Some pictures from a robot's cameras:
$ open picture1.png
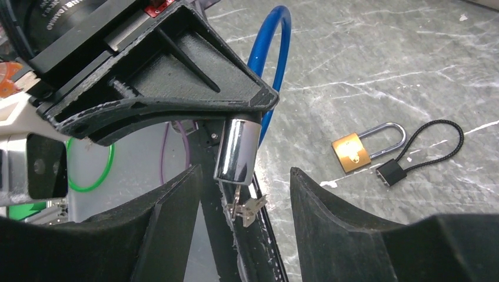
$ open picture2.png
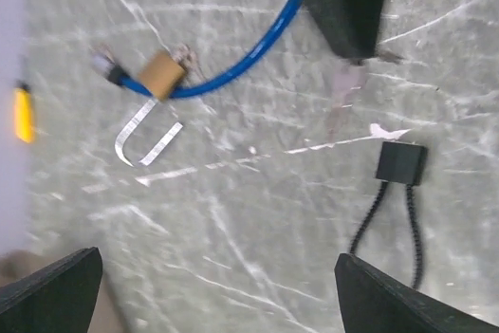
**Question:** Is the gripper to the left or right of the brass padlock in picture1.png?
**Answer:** left

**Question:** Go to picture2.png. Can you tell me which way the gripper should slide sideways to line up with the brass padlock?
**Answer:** left

